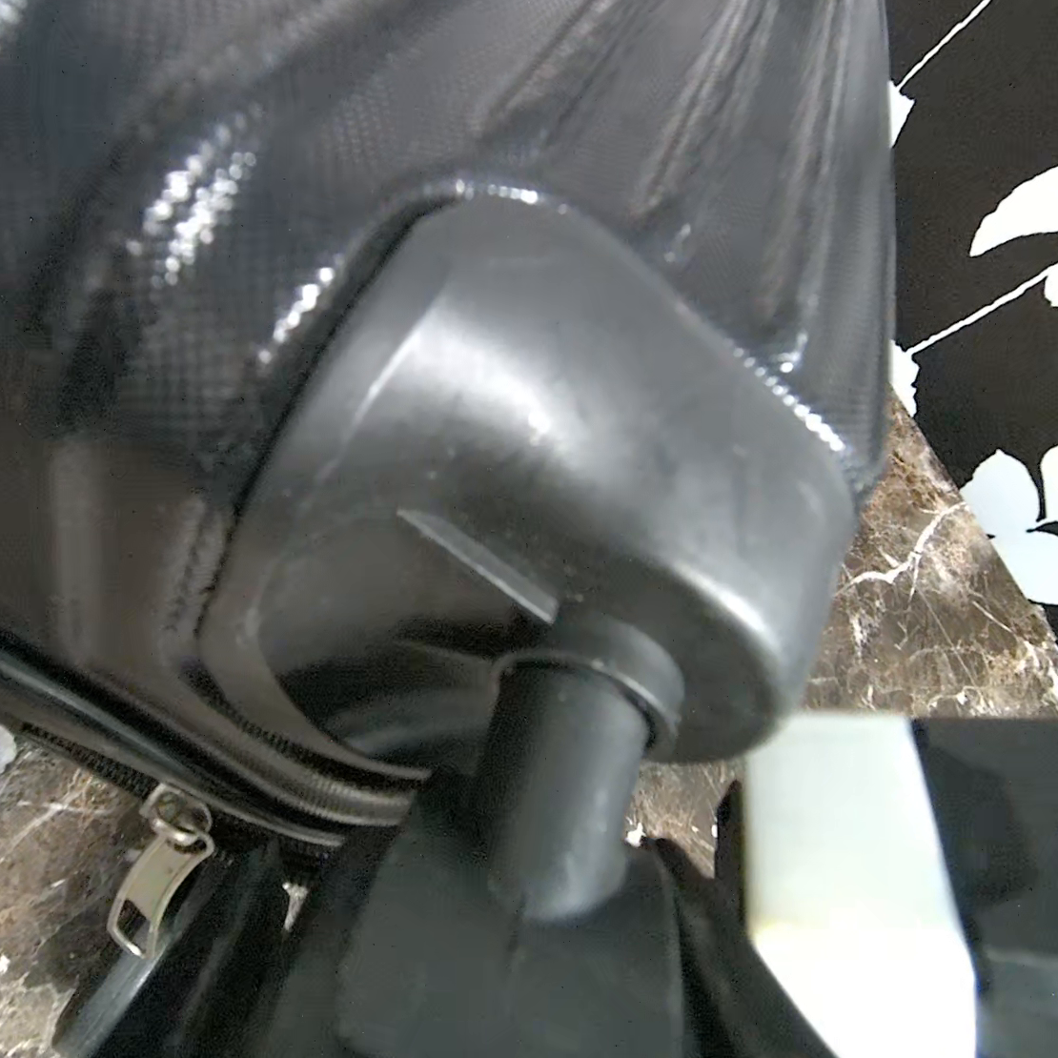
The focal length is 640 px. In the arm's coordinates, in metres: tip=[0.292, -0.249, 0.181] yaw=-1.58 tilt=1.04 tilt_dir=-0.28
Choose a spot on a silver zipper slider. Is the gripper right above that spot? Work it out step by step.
Silver zipper slider: pixel (148, 872)
Spot straight below the gripper: (250, 886)
Error right in the picture ≈ -0.034 m
Error up in the picture ≈ 0.004 m
Picture right, in the arm's axes = (cos(yaw), sin(yaw)) = (cos(-1.58), sin(-1.58)) = (-0.009, -1.000)
Picture up, in the arm's axes = (-sin(yaw), cos(yaw)) = (1.000, -0.009)
Move = error right × picture right + error up × picture up = -0.034 × (-0.009, -1.000) + 0.004 × (1.000, -0.009) = (0.004, 0.034) m
New position = tip + move = (0.292, -0.249) + (0.004, 0.034) = (0.296, -0.215) m
Distance to move = √(0.004² + 0.034²) = 0.034 m
Lined up (within 0.02 m)? 0.034 ≥ 0.02, so no
